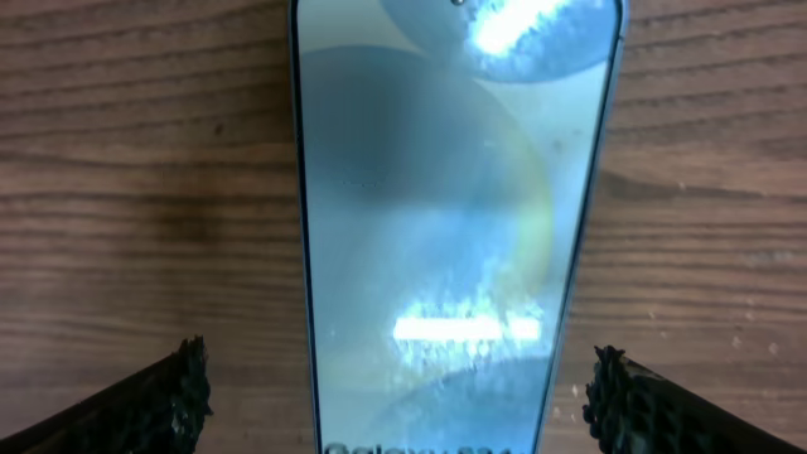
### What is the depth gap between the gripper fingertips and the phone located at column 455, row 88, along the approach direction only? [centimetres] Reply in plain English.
The axial distance from the jaws to the phone located at column 455, row 88 is 3.0cm.

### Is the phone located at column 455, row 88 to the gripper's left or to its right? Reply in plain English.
With respect to the fingers, the phone located at column 455, row 88 is located on the right.

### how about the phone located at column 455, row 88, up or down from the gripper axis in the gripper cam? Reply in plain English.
In my own camera frame, to point at the phone located at column 455, row 88 I have to go up.

